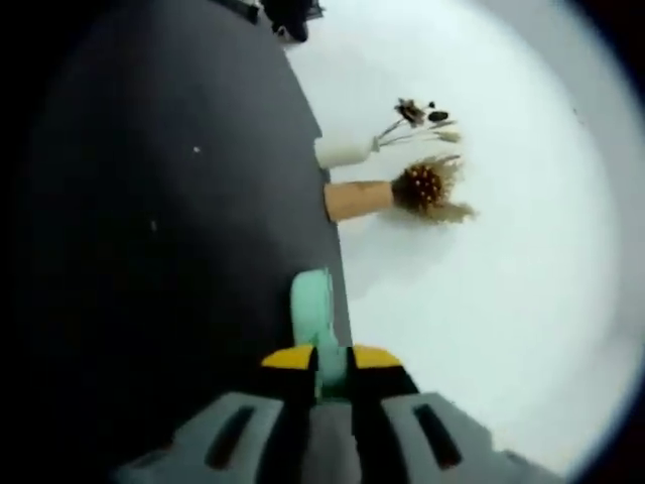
Query: dist the white wall at (504,252) to the dustpan at (311,309)?
Result: about 62.9 centimeters
Query: Can you estimate how far the black tabletop at (171,252) is from the white vase at (346,151)?
Result: about 41.2 centimeters
Query: Determine whether the white wall at (504,252) is located at a distance greater than 23 centimeters from the camera. Reply YES or NO.
Result: YES
Query: Okay, the black tabletop at (171,252) versus the tan vase at (359,199): which one's closer to the camera?
Result: the black tabletop
